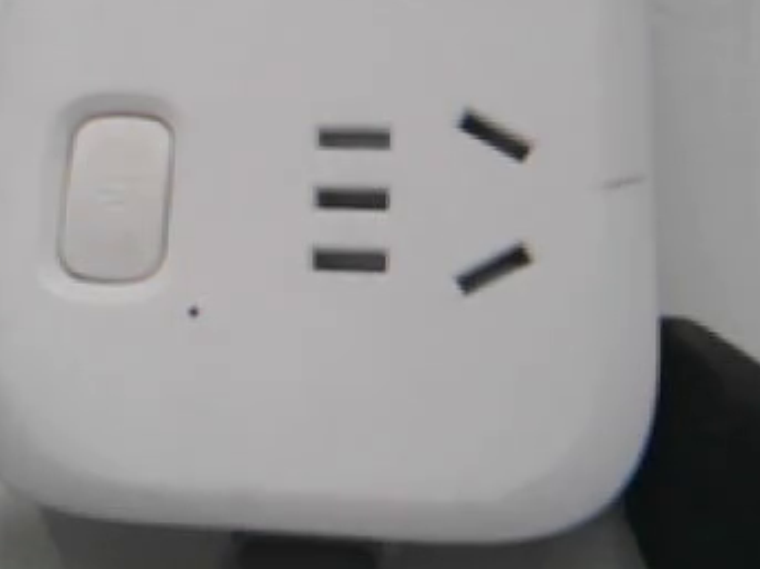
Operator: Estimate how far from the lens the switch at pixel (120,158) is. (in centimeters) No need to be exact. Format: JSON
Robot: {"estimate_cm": 11}
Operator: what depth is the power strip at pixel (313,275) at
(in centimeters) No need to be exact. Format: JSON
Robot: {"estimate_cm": 11}
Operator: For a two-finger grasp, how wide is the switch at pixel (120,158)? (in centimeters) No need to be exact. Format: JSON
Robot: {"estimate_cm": 1}
